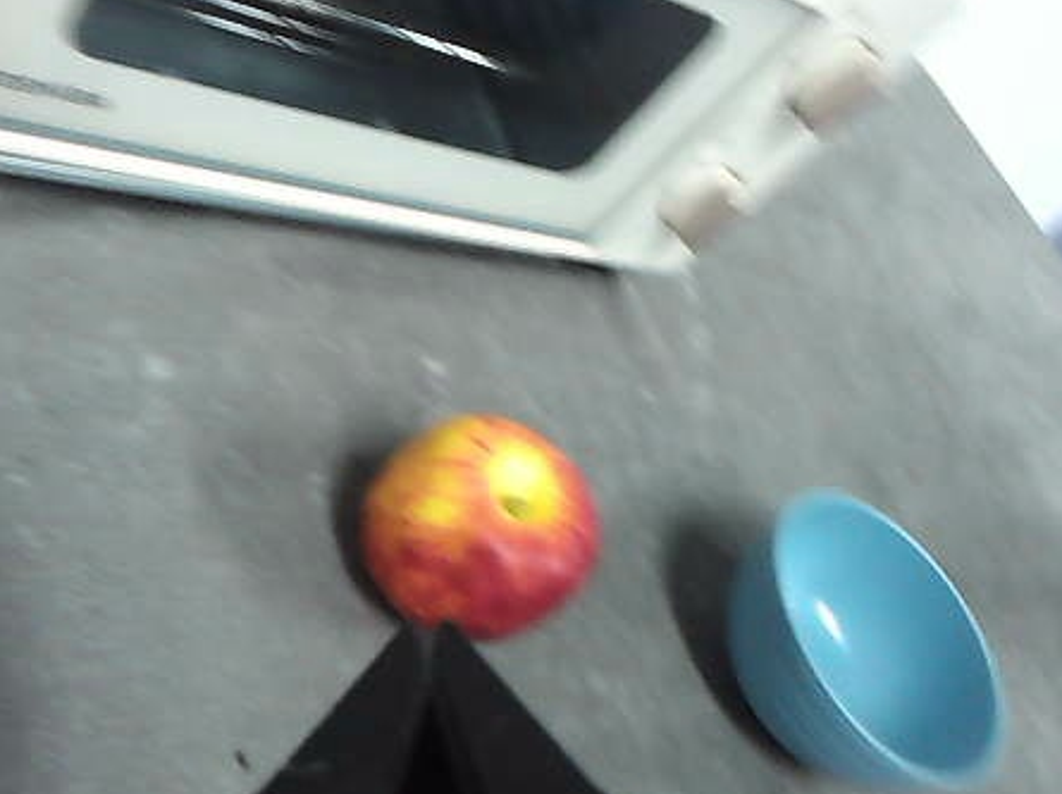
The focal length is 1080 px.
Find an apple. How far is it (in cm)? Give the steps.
Position in the image: (478, 523)
Endpoints: (397, 609), (558, 449)
Apparent span = √((558 − 397)² + (609 − 449)²) = 227 px
Real span ≈ 7.5 cm
Depth = focal length × real span / apparent span = 1080 × 7.5 / 227 = 35.7 cm
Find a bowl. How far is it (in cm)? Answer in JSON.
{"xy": [860, 654], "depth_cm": 47.5}
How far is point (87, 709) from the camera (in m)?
0.30
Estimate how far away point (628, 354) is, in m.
0.54
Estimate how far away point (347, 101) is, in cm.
38.8
